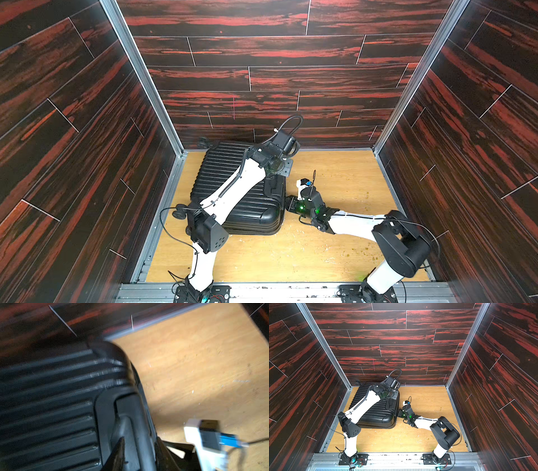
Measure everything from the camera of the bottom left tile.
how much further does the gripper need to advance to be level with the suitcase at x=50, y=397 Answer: around 5.5 cm
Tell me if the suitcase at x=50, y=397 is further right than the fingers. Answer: nope
